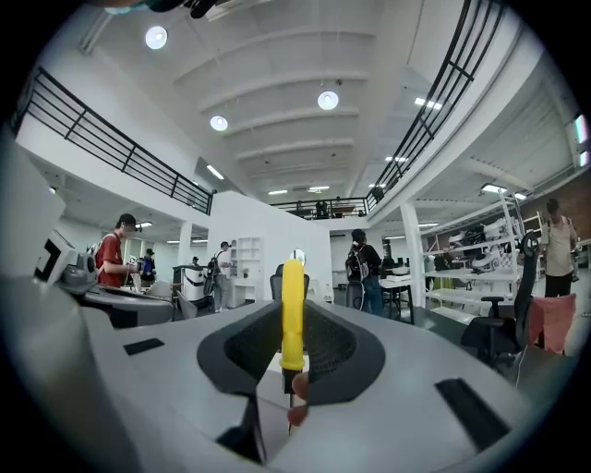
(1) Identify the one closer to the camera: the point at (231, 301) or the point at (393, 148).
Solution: the point at (231, 301)
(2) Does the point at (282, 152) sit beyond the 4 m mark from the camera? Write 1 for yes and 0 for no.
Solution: 1
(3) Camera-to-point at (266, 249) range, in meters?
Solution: 3.93 m
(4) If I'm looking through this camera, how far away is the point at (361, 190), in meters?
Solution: 8.19 m
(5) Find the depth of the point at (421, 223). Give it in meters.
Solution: 4.13 m
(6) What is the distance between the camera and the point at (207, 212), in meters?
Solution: 4.61 m
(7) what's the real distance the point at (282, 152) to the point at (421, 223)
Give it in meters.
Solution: 6.50 m
